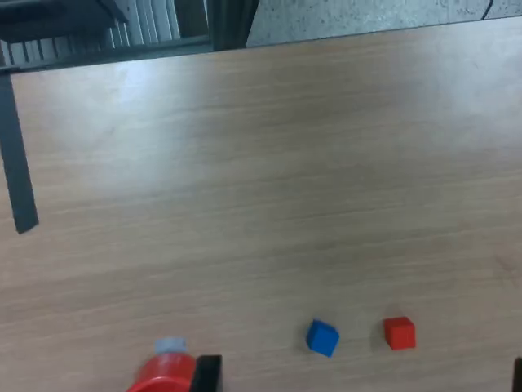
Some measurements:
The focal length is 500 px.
If a gripper meant to grasp the rightmost of the cube at <323, 336> or the red cup in the image slipped onto the other one, which did it end up grasping?
the red cup

If the camera image were flipped horizontally, on which side of the cube at <323, 336> would the red cup appear, right or left?
right

